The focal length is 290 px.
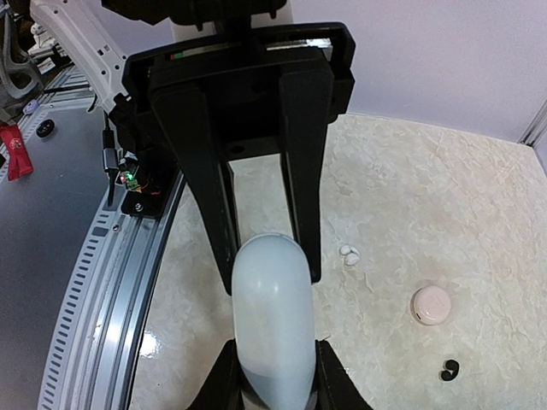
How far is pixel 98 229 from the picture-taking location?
38.4 cm

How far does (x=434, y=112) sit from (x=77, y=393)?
2.539 feet

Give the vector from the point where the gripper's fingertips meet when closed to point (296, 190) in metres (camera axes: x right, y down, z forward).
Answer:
(0.006, -0.058, 0.010)

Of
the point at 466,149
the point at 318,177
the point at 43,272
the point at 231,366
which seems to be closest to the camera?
the point at 231,366

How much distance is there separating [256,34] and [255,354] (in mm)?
121

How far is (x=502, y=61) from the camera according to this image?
0.390 metres

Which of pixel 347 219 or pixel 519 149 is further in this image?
pixel 519 149

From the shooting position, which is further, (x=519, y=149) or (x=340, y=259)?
(x=519, y=149)

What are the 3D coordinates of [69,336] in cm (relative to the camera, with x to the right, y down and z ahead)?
(-27.3, 17.6, 29.4)

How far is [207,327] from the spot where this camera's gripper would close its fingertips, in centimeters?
25.0

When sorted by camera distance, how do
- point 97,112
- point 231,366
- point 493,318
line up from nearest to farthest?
point 231,366
point 493,318
point 97,112

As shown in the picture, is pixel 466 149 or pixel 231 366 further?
pixel 466 149

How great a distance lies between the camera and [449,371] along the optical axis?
26.3 cm

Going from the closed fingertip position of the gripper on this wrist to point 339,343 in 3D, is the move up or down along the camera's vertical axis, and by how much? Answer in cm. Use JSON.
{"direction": "down", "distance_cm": 10.6}

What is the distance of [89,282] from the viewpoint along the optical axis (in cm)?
33.8

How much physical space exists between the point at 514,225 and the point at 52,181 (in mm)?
826

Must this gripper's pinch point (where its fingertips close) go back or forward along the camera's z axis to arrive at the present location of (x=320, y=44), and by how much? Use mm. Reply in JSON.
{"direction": "forward", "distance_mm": 23}

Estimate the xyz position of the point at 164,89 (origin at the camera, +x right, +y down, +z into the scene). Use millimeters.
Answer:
(-43, -44, 102)

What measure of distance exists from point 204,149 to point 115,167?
0.295m

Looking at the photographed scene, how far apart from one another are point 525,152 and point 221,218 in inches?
26.70

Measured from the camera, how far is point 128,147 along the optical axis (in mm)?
352

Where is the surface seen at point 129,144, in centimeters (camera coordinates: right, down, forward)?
(-19.1, -7.8, 34.7)

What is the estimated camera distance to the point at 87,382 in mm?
264

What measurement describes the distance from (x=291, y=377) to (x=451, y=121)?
25.37 inches

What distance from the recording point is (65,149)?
1.590 feet

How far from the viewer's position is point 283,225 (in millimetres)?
385

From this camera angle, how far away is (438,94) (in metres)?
0.490
